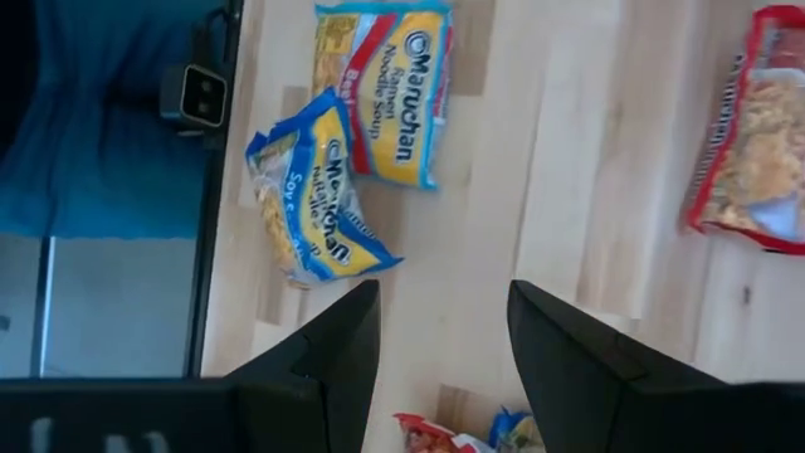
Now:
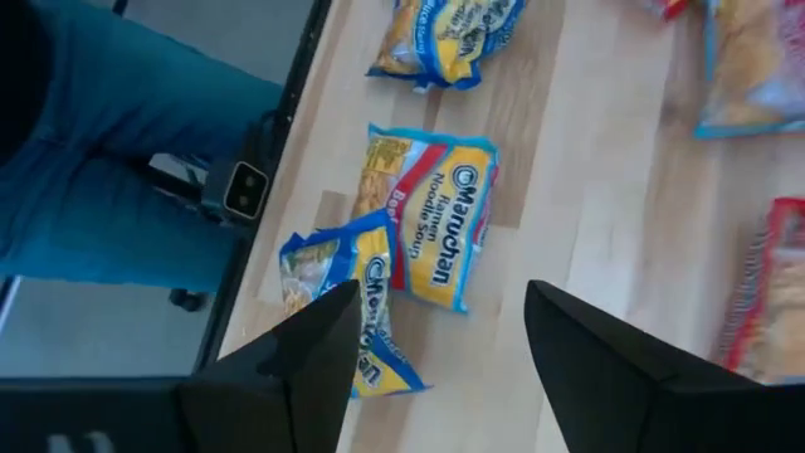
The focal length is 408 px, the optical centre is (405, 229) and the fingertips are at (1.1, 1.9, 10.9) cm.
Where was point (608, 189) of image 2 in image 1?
[576, 34]
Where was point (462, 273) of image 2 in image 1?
[425, 147]
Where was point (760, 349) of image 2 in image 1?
[730, 180]
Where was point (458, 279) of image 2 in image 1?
[421, 154]
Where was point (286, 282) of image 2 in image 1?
[255, 181]
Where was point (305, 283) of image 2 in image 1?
[271, 178]
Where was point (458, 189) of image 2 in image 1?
[412, 59]
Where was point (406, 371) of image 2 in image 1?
[376, 247]
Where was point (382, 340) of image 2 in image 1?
[349, 220]
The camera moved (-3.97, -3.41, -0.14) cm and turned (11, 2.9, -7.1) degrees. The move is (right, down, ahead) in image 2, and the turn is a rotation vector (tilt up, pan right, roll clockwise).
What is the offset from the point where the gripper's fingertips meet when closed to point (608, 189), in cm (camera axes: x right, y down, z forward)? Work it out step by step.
In image 1: (576, 34)
Lens distortion: small
Without the rotation = (576, 34) rotated by (-11, -2.9, 7.1) degrees = (559, 145)
Shift in x = 559 - 608 = -49 px
Pixels from centre = 559 - 405 = 154 px
Depth = (focal length × move right - pixels from centre × move ahead) / shift = (408 × (-3.97) - 154 × (-0.14)) / (-49) = (-1619.76 - (-21.56)) / (-49) = -1598.2 / (-49) = 32.6 cm
Right of the camera ≈ 16.3 cm
Down from the camera ≈ -3.3 cm
From the fingertips = (right, down, depth) - fingertips = (16.3, -3.3, 32.6) - (1.1, 1.9, 10.9) = (15.2, -5.2, 21.7) cm
Between the fingers? no
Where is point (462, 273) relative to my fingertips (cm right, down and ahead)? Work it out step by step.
In image 1: (425, 147)
Lens distortion: small
Without the rotation = (425, 147) rotated by (-11, -2.9, 7.1) degrees = (409, 228)
Shift in x = 409 - 462 = -53 px
Pixels from centre = 409 - 405 = 4 px
Depth = (focal length × move right - pixels from centre × move ahead) / shift = (408 × (-3.97) - 4 × (-0.14)) / (-53) = (-1619.76 - (-0.56)) / (-53) = -1619.2 / (-53) = 30.6 cm
Right of the camera = (x - centre x) × depth / focal length = (462 - 405) × 30.6 / 408 = 4.3 cm
Down from the camera = (y - centre y) × depth / focal length = (273 - 229) × 30.6 / 408 = 3.3 cm
From the fingertips = (right, down, depth) - fingertips = (4.3, 3.3, 30.6) - (1.1, 1.9, 10.9) = (3.2, 1.4, 19.7) cm
Between the fingers? no
